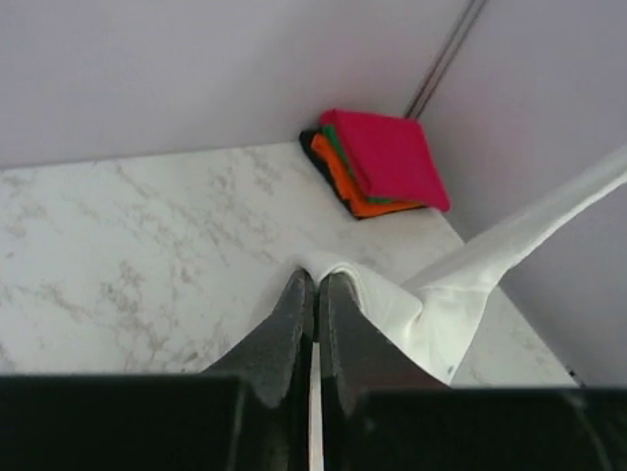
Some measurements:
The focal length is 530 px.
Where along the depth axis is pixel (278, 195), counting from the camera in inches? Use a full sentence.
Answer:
In this image, the depth of pixel (278, 195) is roughly 39.9 inches.
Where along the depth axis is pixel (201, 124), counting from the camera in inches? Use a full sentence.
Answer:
In this image, the depth of pixel (201, 124) is roughly 38.3 inches.
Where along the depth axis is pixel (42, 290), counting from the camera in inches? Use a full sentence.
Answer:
In this image, the depth of pixel (42, 290) is roughly 28.9 inches.
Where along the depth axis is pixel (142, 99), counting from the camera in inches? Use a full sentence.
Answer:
In this image, the depth of pixel (142, 99) is roughly 34.1 inches.
